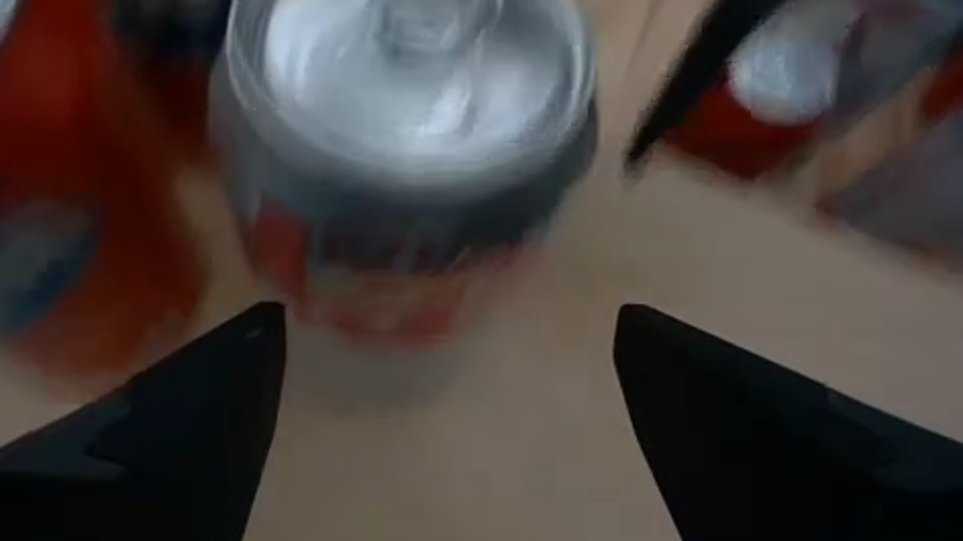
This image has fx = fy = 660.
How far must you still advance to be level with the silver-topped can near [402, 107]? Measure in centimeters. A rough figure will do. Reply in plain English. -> In the gripper's forward direction, the gap from the tips to the silver-topped can near [402, 107] measures 1 centimetre.
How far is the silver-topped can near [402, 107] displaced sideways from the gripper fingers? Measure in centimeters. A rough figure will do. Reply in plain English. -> Lining my fingers up with the silver-topped can near [402, 107] takes a sideways move of 1 centimetre to the left.
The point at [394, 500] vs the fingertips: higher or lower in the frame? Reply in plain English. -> The point at [394, 500] is lower in the frame.
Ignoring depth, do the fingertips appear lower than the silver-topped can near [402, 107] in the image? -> Yes.
